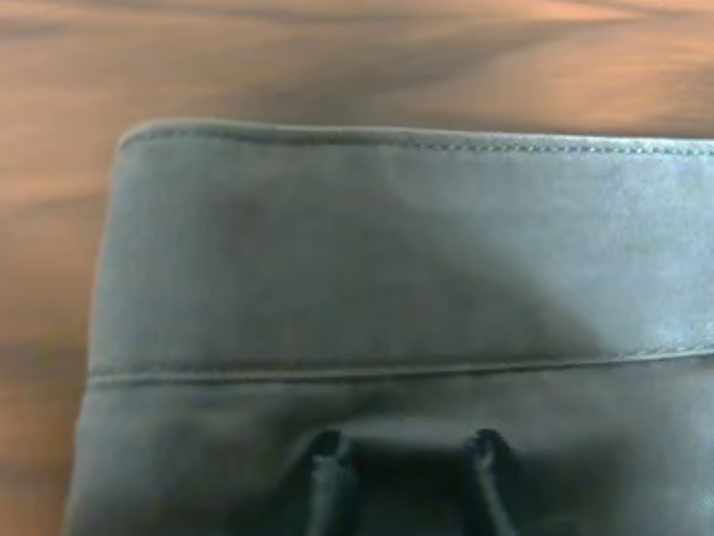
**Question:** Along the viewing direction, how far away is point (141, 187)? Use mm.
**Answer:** Somewhere near 122 mm.

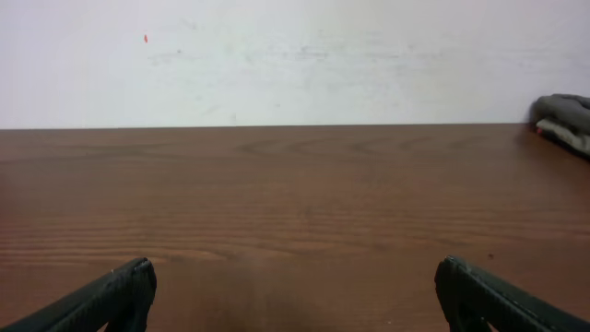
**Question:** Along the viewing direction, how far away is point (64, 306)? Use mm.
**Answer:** Somewhere near 62 mm.

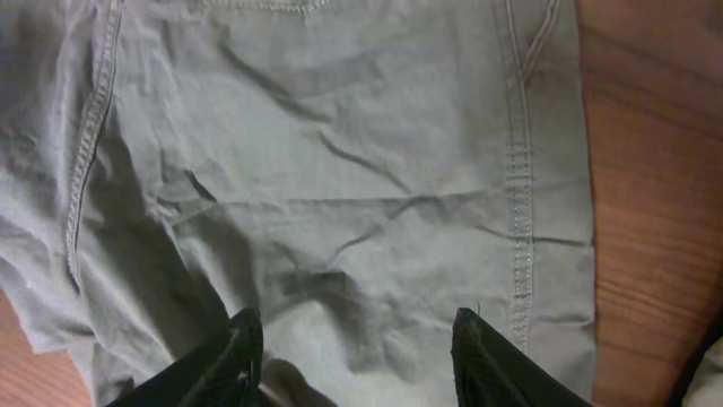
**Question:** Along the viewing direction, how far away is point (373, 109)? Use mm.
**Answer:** Somewhere near 243 mm.

